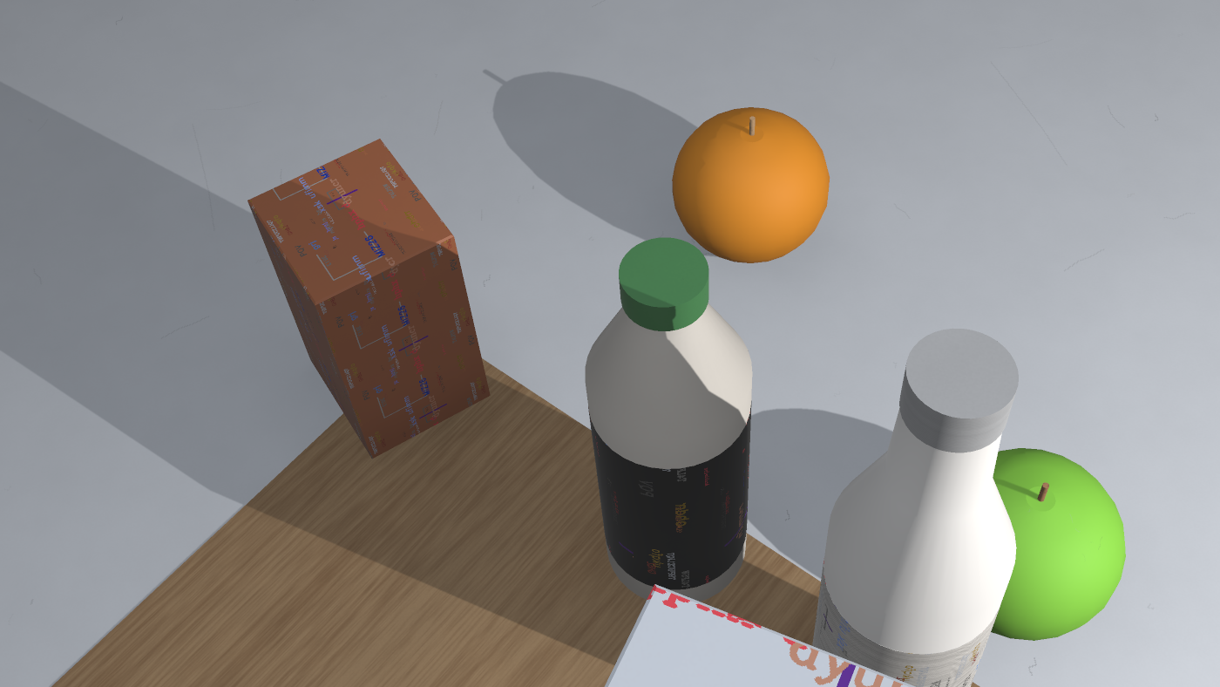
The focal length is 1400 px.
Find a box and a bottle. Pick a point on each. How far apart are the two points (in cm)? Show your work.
Box: pixel (375, 295), depth: about 57.1 cm
Bottle: pixel (926, 523), depth: about 41.5 cm
Offset in the image plane: about 20.3 cm
Depth offset = 57.1 - 41.5 = 15.6 cm
Straight-line distance = sqrt(offset in the image plane^2 + depth offset^2) = sqrt(20.3^2 + 15.6^2) = 25.6 cm
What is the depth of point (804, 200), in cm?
66.0
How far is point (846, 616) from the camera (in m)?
0.46
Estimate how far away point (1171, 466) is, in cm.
62.2
